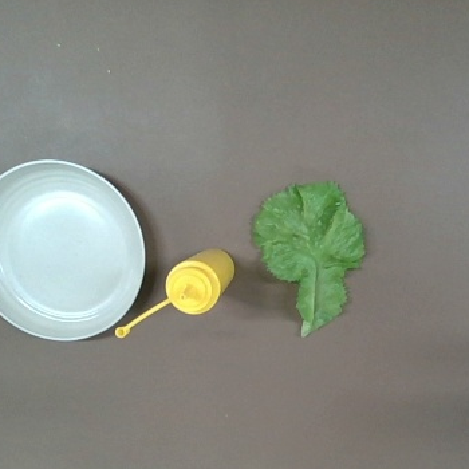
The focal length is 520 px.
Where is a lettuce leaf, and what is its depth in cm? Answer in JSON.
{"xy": [306, 232], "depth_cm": 56.3}
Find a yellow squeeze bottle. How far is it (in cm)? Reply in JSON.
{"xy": [196, 282], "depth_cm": 43.7}
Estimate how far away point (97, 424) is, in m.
0.63
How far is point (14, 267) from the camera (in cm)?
58.7
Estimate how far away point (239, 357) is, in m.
0.61
